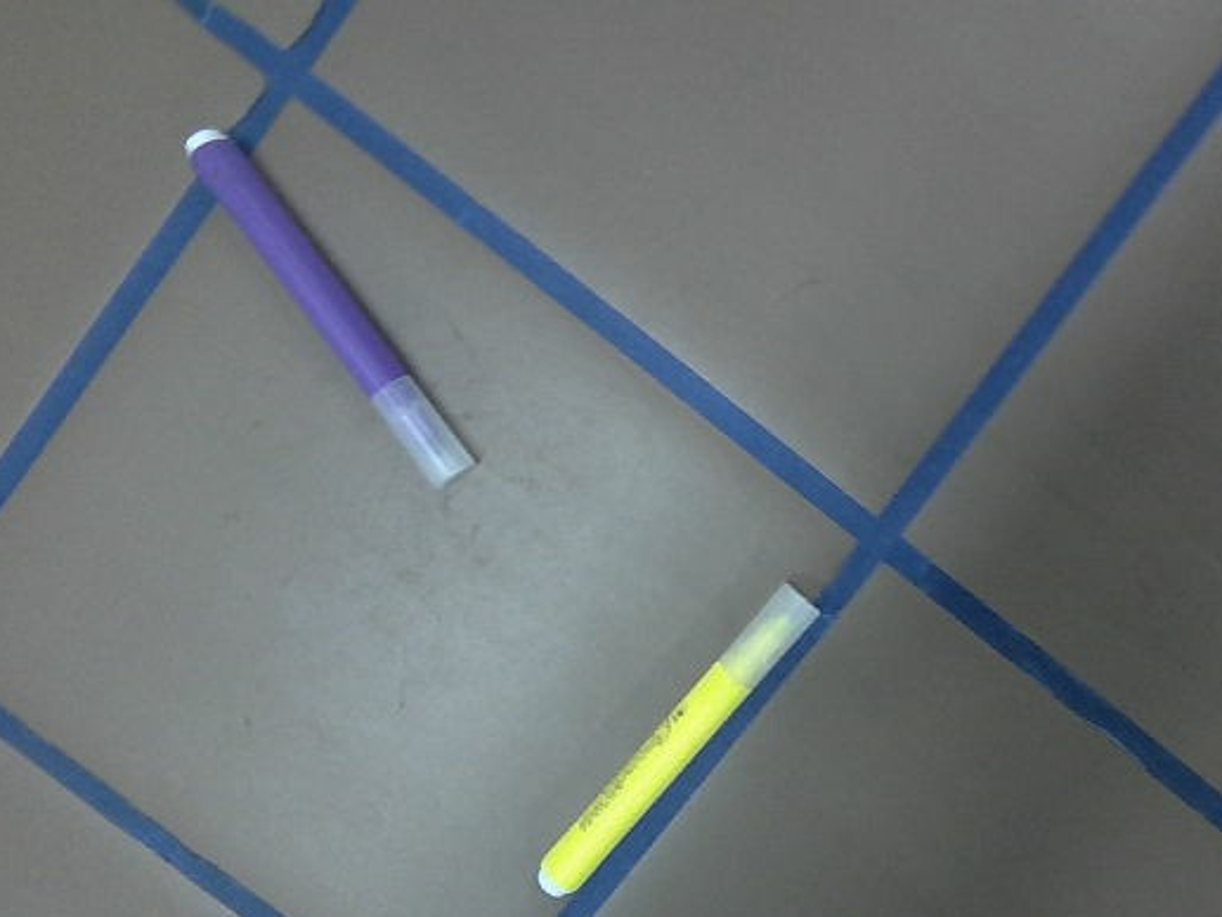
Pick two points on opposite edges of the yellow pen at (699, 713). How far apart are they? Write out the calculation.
Physical size ≈ 12.4 cm
Edges: (545, 890), (802, 597)
Size in pixels = √((802 - 545)² + (890 - 597)²) = 390 px
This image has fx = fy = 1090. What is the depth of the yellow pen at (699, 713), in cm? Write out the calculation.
Depth = focal length × physical size / size in pixels = 1090 × 12.4 / 390 = 34.7 cm
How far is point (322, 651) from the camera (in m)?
0.340
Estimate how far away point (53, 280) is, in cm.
33.1
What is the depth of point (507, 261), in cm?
32.0
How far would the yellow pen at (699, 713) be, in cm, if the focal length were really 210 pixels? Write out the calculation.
Depth = focal length × physical size / size in pixels = 210 × 12.4 / 390 = 6.7 cm
